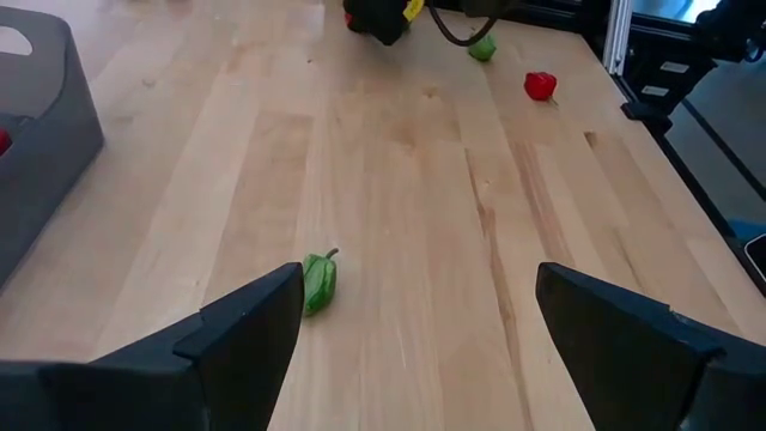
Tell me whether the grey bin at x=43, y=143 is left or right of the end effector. Confirmed: left.
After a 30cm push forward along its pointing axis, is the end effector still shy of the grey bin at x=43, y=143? No.
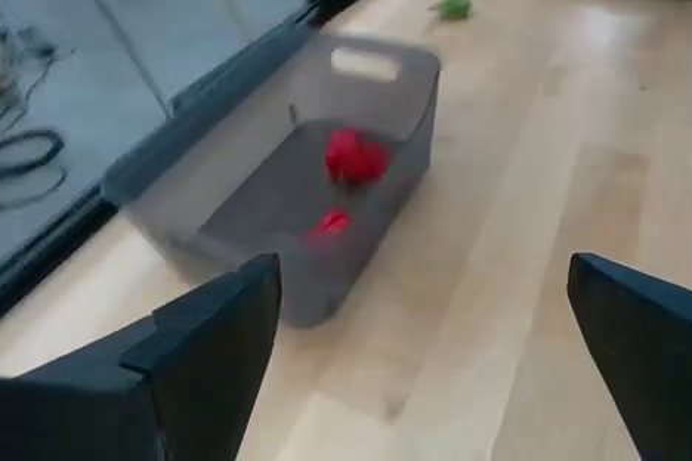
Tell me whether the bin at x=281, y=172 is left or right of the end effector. Confirmed: left.
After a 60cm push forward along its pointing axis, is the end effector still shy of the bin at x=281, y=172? No.
